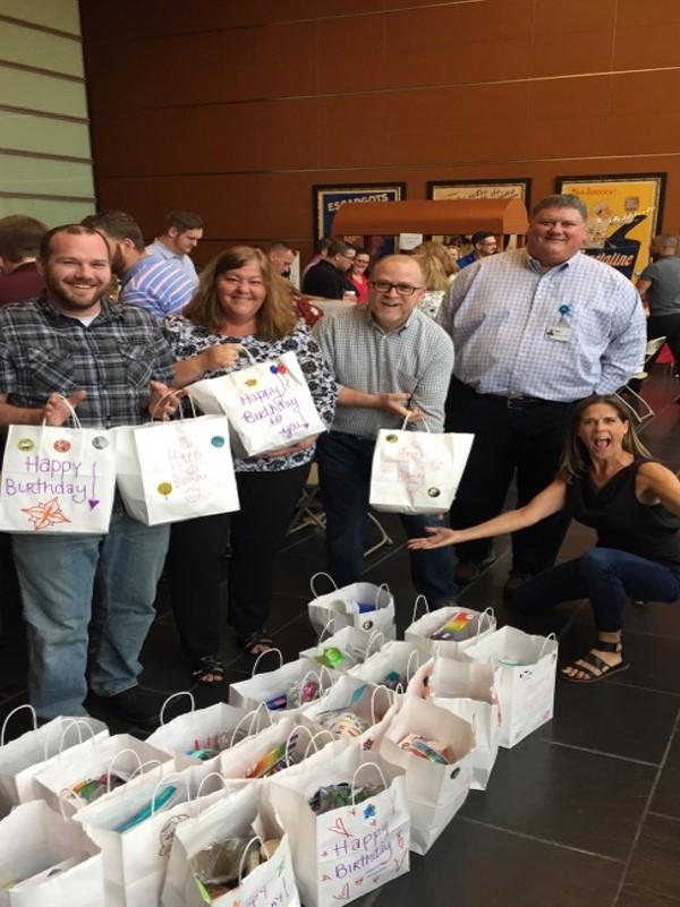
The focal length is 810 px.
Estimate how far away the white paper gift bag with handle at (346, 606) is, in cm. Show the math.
Edges: (307, 606), (395, 606)
True size ≈ 29.6 cm
Apparent size = 395 − 307 = 88 px
Distance = focal length × true size ÷ apparent size = 810 × 29.6 ÷ 88 = 272.5 cm
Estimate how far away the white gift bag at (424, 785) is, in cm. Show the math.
Edges: (405, 696), (447, 826)
True size ≈ 31.8 cm
Apparent size = √((447 − 405)² + (826 − 696)²) = 137 px
Distance = focal length × true size ÷ apparent size = 810 × 31.8 ÷ 137 = 188.0 cm
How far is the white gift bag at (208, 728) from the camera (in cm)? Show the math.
Edges: (156, 749), (264, 708)
True size ≈ 28.8 cm
Apparent size = √((264 − 156)² + (749 − 708)²) = 116 px
Distance = focal length × true size ÷ apparent size = 810 × 28.8 ÷ 116 = 201.1 cm
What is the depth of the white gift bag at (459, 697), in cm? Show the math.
Edges: (419, 667), (488, 785)
True size ≈ 36.9 cm
Apparent size = √((488 − 419)² + (785 − 667)²) = 137 px
Distance = focal length × true size ÷ apparent size = 810 × 36.9 ÷ 137 = 218.2 cm
